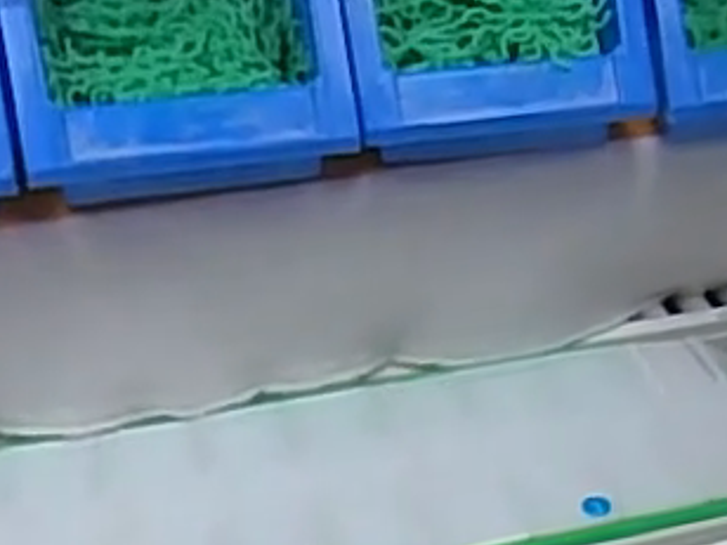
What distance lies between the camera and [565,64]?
0.586 meters

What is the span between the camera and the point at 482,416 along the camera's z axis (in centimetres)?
59.9

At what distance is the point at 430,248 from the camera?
62.0 cm

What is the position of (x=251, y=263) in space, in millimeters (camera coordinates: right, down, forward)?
(-46, -4, 606)

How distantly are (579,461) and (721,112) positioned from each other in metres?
0.160

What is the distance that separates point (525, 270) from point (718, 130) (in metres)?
0.108

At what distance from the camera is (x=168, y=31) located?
1.939ft

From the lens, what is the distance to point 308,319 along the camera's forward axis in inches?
24.56

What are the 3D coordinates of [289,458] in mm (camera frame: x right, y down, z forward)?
(-30, 76, 587)

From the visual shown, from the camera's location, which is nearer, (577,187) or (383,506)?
(383,506)

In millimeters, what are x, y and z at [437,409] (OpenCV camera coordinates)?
(32, 59, 606)

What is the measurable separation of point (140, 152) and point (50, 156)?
0.103 ft

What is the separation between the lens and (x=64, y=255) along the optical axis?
1.936ft

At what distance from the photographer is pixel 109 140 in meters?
0.543

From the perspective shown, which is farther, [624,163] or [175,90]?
[624,163]

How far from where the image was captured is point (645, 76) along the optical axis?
58.0cm

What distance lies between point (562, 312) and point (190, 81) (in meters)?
0.207

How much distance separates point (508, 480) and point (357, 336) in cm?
10.7

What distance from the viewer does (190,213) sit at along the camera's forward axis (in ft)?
1.936

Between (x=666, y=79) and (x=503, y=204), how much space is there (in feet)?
0.295
